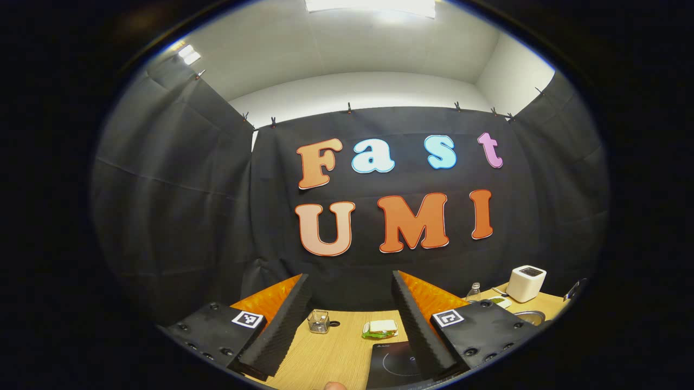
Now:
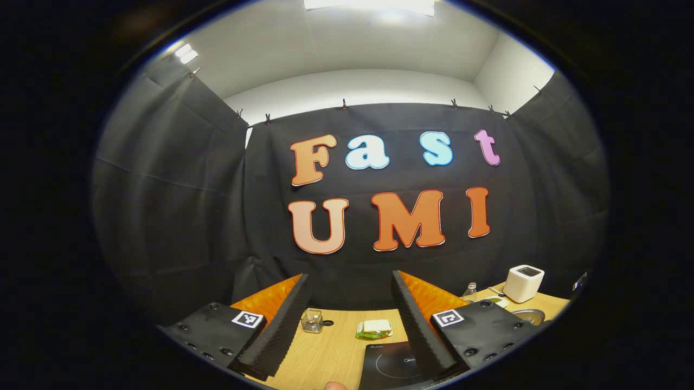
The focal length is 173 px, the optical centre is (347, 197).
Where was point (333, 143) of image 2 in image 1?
[339, 147]
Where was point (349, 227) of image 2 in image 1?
[355, 230]
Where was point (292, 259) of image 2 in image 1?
[299, 261]
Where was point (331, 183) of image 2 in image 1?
[337, 187]
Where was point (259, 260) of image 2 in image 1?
[266, 262]
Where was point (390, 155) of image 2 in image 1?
[395, 159]
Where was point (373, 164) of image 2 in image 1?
[378, 168]
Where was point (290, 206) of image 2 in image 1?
[297, 209]
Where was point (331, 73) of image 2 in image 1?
[335, 76]
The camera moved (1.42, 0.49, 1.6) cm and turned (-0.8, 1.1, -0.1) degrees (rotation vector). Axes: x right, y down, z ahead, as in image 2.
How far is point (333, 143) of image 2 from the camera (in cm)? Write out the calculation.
In image 1: (339, 147)
Lens distortion: too large to triangulate
Estimated depth ~ 89.1 cm
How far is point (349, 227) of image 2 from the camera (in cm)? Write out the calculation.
In image 1: (355, 230)
Lens distortion: small
Without the rotation = (355, 230) rotated by (0.8, -1.1, 0.1) degrees = (352, 227)
Parallax in x = 352 - 349 = 3 px, too small to triangulate
Estimated depth ~ 77.9 cm
